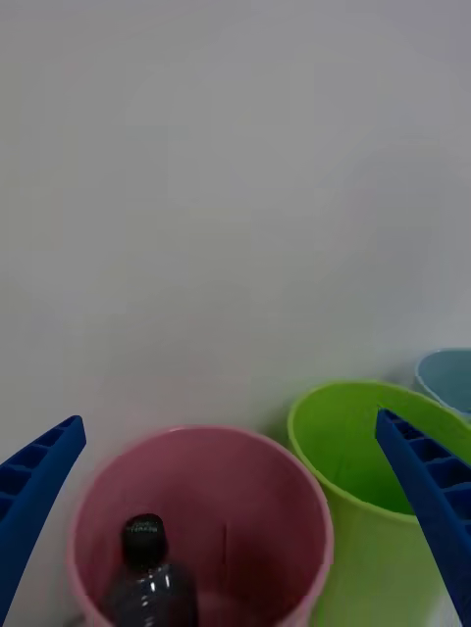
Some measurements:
What distance is the spot at pixel 365,88 from the camera at? Measure in cm. Use a full sentence.
In camera coordinates, the spot at pixel 365,88 has a depth of 30.5 centimetres.

What is the distance between the camera and the spot at pixel 92,203? Measure in cm. Use a full sentence.
The spot at pixel 92,203 has a depth from the camera of 24.7 centimetres.

Which is at a greater distance from the camera, the spot at pixel 235,265 or the spot at pixel 98,264? Use a full sentence.
Given the spot at pixel 235,265 and the spot at pixel 98,264, the farther one from the lens is the spot at pixel 235,265.

the camera and the spot at pixel 154,417 less than 15 centimetres apart? True or false?
False.

Find the distance between the spot at pixel 199,564 and the camera. Measure in cm. Use a full sentence.
The depth of the spot at pixel 199,564 is 35.5 centimetres.

How much is the distance from the spot at pixel 141,238 to the spot at pixel 154,417? Measure in cm. Use a full sentence.
Taking depth into account, the spot at pixel 141,238 and the spot at pixel 154,417 are 15.4 centimetres apart.

How far is the spot at pixel 141,238 from where the picture was taken? Measure in cm. Use a full sentence.
From where the picture was taken, the spot at pixel 141,238 is about 26.9 centimetres away.

